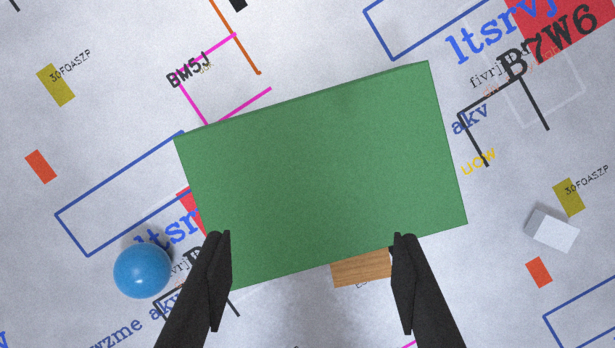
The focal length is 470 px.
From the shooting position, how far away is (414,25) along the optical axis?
32.1cm

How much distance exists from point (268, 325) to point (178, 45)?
8.63 inches

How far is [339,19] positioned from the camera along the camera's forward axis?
321mm

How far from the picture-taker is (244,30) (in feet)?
1.06

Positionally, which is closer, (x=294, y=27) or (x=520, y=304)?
(x=294, y=27)

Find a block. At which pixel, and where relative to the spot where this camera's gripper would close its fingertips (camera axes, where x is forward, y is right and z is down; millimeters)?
[362,268], offset (176, 38, 40)

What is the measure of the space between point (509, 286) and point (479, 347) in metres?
0.06

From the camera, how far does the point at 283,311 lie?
14.22 inches

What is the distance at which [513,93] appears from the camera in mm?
330

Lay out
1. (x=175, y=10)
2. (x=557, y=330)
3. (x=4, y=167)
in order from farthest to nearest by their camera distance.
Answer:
(x=557, y=330) > (x=4, y=167) > (x=175, y=10)

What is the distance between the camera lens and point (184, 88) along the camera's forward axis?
0.33 metres

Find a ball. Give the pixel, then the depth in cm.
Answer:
(142, 270), 31.5 cm

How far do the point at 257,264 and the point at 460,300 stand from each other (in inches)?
6.86

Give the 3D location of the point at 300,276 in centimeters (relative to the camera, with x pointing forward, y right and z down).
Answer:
(35.6, -0.5, 7.8)

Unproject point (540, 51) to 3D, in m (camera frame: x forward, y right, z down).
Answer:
(0.325, 0.162, -0.085)

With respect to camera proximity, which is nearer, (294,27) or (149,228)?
(294,27)

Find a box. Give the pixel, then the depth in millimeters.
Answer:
(325, 174), 269 millimeters

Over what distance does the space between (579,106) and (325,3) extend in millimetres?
194

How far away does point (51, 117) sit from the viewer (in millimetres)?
333

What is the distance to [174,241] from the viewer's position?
351mm
